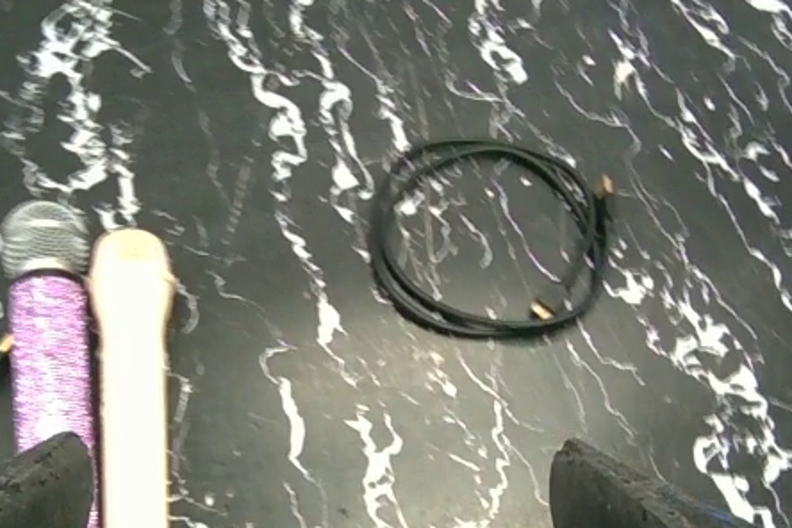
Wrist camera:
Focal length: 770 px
Q1. What lateral correction lines the TCP up with the cream microphone located at x=131, y=284 in millimetres? Leave out the unit. Positive means left.
A1. 111

Q2. What distance is the cream microphone located at x=131, y=284 from the camera at in millimetres? Leave out the unit.
A2. 440

Q3. From the tips of the fingers, how far forward along the approach axis is the purple microphone located at x=47, y=248 in millimetres? Leave out the unit.
A3. 250

Q4. For alignment with the purple microphone located at x=47, y=248, would you move the gripper left or right?
A4. left

